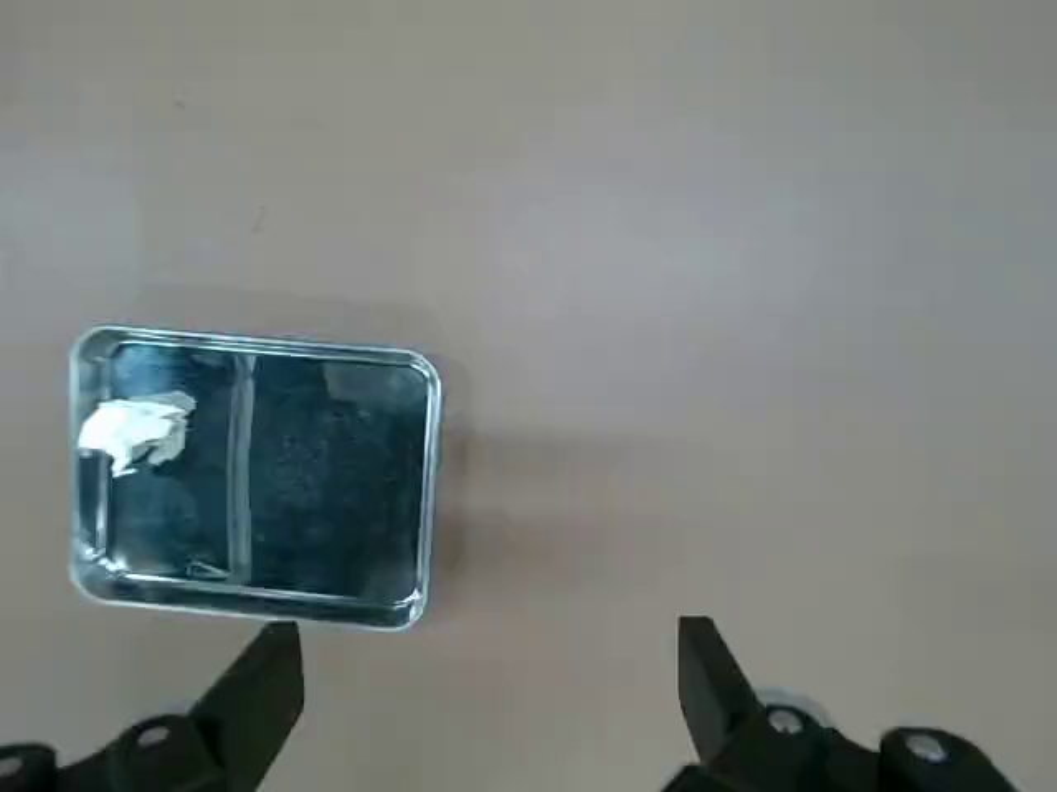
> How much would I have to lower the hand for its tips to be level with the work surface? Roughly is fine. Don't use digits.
three hundred one millimetres
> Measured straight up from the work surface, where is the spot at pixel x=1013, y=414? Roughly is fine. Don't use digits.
zero millimetres
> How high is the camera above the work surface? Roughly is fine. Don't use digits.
four hundred fifty-one millimetres
